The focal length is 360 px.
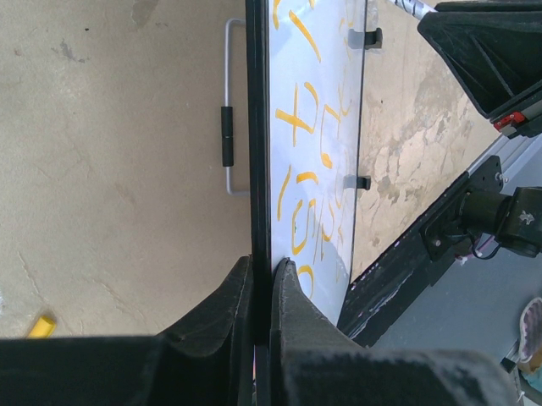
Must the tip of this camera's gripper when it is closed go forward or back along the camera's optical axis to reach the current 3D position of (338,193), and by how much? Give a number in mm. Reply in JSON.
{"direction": "forward", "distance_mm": 91}

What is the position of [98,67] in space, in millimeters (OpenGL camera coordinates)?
(-125, 99, -269)

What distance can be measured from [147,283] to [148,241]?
0.130 ft

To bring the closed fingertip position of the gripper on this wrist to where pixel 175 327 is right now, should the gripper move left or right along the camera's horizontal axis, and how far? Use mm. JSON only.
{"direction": "left", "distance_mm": 20}

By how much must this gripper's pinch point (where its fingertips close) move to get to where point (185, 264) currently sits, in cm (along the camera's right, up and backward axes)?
(-7.8, -3.2, -19.4)

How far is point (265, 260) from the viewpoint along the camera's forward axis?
12.2cm

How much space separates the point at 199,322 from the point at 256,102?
65mm

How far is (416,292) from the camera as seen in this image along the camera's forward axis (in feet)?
1.781

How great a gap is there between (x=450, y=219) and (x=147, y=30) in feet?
1.573

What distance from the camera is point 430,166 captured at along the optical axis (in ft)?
1.653

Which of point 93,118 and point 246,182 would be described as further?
point 246,182

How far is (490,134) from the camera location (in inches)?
22.32

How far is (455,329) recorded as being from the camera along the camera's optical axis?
25.02 inches

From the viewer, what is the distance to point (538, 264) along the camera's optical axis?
769 mm

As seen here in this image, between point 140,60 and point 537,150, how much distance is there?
0.699m

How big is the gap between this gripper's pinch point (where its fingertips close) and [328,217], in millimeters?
74

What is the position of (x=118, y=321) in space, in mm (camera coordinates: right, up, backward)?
(-133, -104, -322)

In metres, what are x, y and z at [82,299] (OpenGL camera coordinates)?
(-0.154, -0.078, -0.301)

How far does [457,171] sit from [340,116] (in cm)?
39.4

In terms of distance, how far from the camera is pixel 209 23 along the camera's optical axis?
30.2cm

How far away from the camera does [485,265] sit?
642 mm

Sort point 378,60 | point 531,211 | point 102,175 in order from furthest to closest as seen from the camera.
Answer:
1. point 531,211
2. point 378,60
3. point 102,175

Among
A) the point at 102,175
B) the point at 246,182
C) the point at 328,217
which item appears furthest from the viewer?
the point at 246,182

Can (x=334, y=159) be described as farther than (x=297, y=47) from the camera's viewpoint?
Yes

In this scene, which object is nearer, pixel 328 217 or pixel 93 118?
pixel 328 217

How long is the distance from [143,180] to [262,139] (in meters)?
0.217

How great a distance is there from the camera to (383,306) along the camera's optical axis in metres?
0.506
